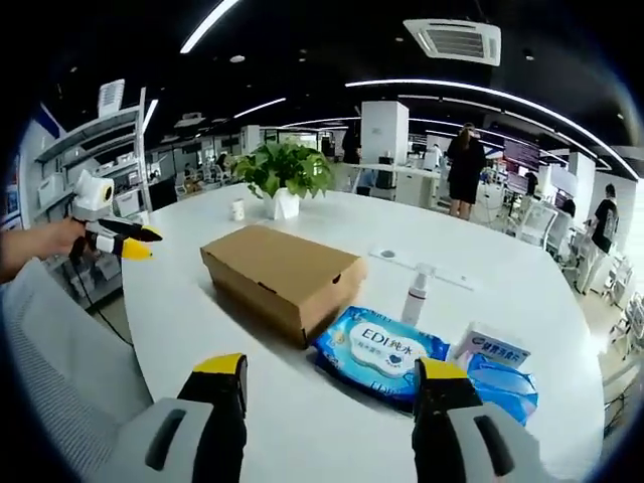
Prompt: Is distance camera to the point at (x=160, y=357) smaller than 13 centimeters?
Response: No.

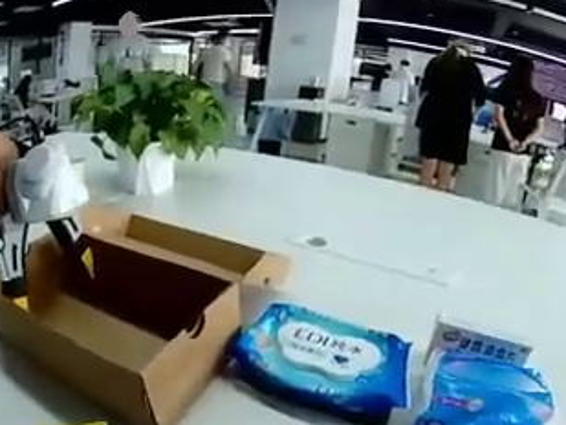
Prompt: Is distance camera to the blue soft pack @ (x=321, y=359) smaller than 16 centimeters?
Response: No.

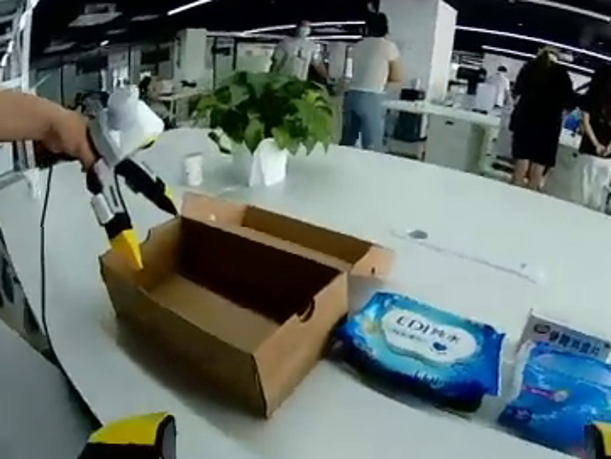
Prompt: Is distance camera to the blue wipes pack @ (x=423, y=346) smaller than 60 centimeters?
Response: Yes.

